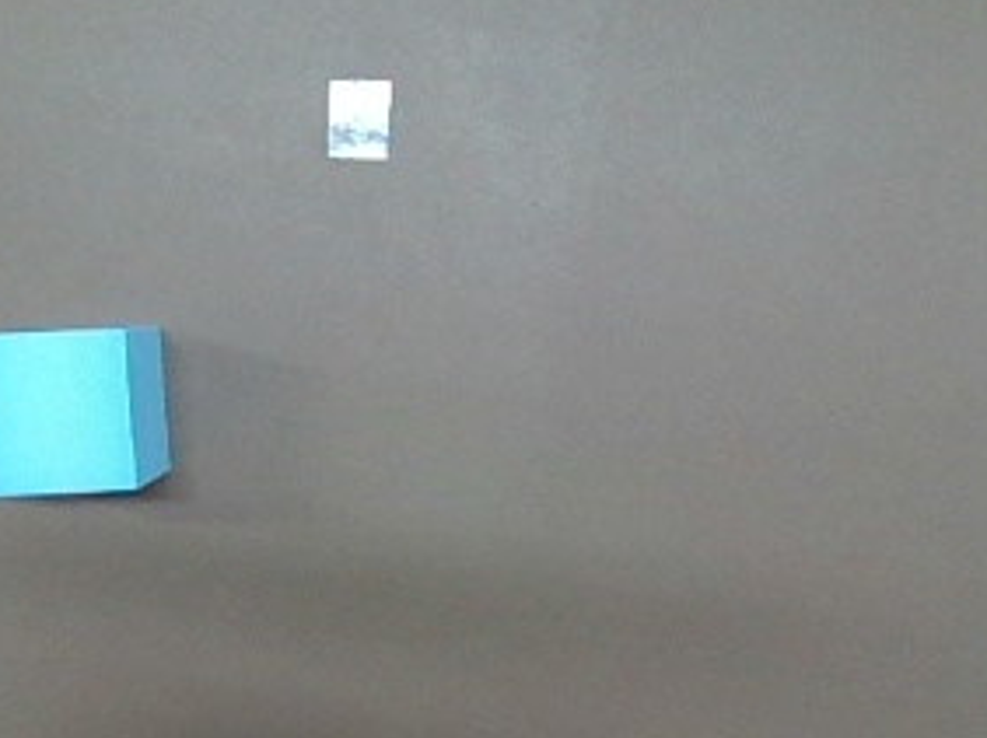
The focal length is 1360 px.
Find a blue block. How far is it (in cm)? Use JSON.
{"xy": [64, 400], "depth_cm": 49.9}
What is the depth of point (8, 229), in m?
0.545
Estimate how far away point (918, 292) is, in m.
0.546
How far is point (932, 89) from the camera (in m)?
0.532
